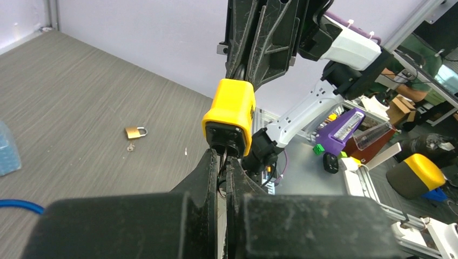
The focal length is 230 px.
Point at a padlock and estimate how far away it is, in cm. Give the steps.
Location: (132, 130)
Endpoints: (126, 133), (147, 133)
Size in pixels = 147 - 126 = 21 px
True size ~ 5.5 cm
Distance = focal length * true size / size in pixels = 230 * 5.5 / 21 = 60.2 cm
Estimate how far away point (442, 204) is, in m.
2.623
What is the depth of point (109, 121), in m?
0.627
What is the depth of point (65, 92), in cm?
62.8
